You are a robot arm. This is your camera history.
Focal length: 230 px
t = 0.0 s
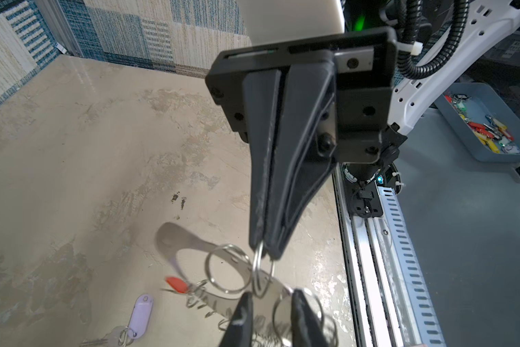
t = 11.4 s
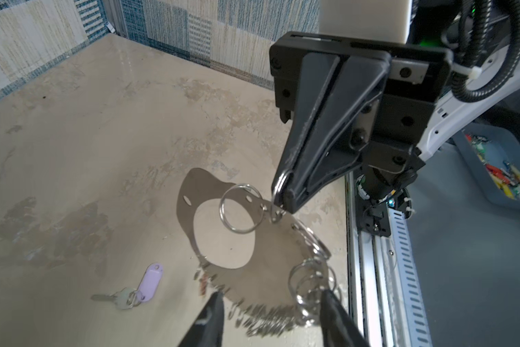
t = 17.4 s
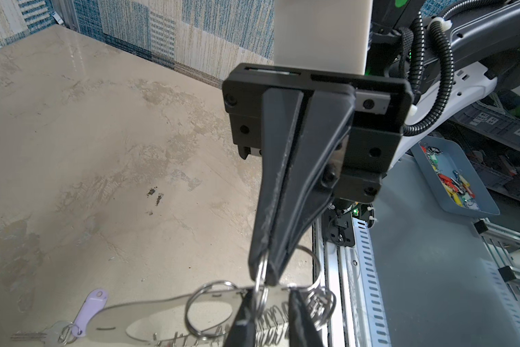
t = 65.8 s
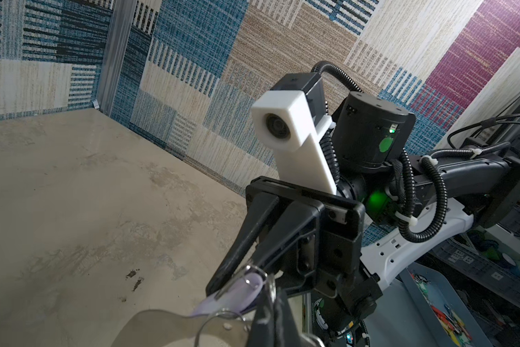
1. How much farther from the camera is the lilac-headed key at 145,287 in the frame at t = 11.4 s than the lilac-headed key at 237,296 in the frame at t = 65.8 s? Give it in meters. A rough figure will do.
0.19 metres
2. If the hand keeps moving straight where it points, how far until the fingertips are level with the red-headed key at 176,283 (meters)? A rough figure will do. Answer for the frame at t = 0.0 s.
0.17 metres
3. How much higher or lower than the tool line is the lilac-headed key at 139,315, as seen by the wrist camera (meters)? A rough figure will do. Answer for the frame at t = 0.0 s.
0.21 metres down
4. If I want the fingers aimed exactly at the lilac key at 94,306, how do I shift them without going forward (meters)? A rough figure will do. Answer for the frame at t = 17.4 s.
0.22 metres to the left, 0.18 metres down
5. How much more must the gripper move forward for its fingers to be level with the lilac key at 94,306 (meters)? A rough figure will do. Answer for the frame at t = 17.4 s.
0.12 metres
